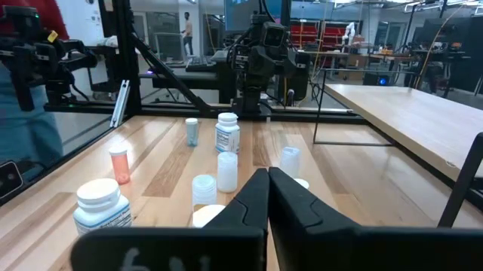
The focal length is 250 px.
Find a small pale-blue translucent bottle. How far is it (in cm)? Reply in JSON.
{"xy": [192, 121], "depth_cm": 54.1}
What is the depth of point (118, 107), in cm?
68.9
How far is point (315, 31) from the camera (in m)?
3.705
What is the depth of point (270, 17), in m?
0.612
